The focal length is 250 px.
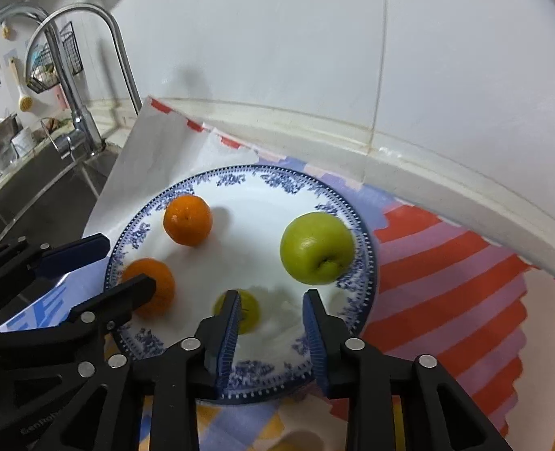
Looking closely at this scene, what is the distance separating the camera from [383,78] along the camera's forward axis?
0.552ft

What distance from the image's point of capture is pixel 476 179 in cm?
17.2

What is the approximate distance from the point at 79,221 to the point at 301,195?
0.31m

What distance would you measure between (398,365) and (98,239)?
17.6 centimetres

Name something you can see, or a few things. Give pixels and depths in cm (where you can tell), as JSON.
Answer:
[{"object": "blue-rimmed white plate", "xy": [353, 231]}, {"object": "small green fruit", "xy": [250, 312]}, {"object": "big green apple", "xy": [317, 248], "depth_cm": 14.9}, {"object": "cloth", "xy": [451, 275], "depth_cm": 17.1}]

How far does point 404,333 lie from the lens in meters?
0.15

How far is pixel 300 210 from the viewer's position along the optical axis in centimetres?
22.1

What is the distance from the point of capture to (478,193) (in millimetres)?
174

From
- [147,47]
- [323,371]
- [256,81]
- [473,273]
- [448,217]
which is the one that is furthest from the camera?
[147,47]

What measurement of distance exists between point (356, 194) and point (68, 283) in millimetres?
303

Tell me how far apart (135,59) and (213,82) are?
0.19 meters

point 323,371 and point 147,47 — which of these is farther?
point 147,47

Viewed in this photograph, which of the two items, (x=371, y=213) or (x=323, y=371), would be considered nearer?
(x=323, y=371)

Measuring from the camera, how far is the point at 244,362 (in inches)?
5.33

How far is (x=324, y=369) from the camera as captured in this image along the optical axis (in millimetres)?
66

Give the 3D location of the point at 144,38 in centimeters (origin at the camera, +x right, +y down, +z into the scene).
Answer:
(-19.4, -27.9, 25.4)

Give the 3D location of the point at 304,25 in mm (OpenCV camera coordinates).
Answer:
(25, -175, 166)

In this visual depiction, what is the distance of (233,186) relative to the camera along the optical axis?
246mm
